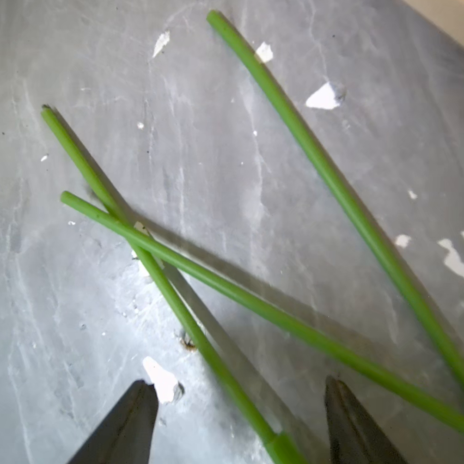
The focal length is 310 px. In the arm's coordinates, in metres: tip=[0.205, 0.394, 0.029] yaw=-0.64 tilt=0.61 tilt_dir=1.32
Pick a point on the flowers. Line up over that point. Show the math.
Flowers: pixel (258, 304)
Going straight down, the gripper lands at: (247, 372)
Gap right in the image: about 0.005 m
Gap up in the image: about 0.024 m
Image right, in the arm's axes = (cos(yaw), sin(yaw)) = (cos(-0.64), sin(-0.64)) = (0.802, -0.597)
Image up, in the arm's axes = (-sin(yaw), cos(yaw)) = (0.597, 0.802)
Move = gap right * image right + gap up * image up = 0.005 * (0.802, -0.597) + 0.024 * (0.597, 0.802) = (0.018, 0.016) m
New position = tip + move = (0.205, 0.394) + (0.018, 0.016) = (0.223, 0.410) m
Distance to move = sqrt(0.018^2 + 0.016^2) = 0.024 m
Lined up before moving (within 0.02 m)? 0.024 >= 0.02, so no
